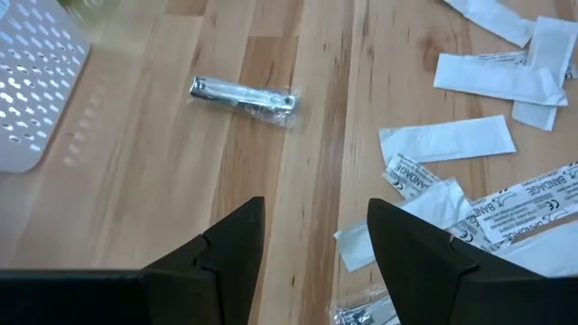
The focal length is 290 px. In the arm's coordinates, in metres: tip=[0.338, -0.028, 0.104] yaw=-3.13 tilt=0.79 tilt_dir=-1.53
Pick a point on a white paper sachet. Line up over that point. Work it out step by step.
White paper sachet: at (470, 75)
Spot straight below the gripper: (311, 253)
Error right in the image: about 0.124 m
Error up in the image: about 0.126 m
Image right, in the arm's axes = (cos(yaw), sin(yaw)) = (cos(-3.13), sin(-3.13)) = (-1.000, -0.012)
Image up, in the arm's axes = (-sin(yaw), cos(yaw)) = (0.012, -1.000)
Move = error right * image right + error up * image up = 0.124 * (-1.000, -0.012) + 0.126 * (0.012, -1.000) = (-0.122, -0.127) m
Goal = tip + move = (0.338, -0.028) + (-0.122, -0.127) = (0.216, -0.155) m
Length of the move = sqrt((-0.122)^2 + (-0.127)^2) = 0.176 m
Already lined up (within 0.02 m)? 0.176 >= 0.02, so no
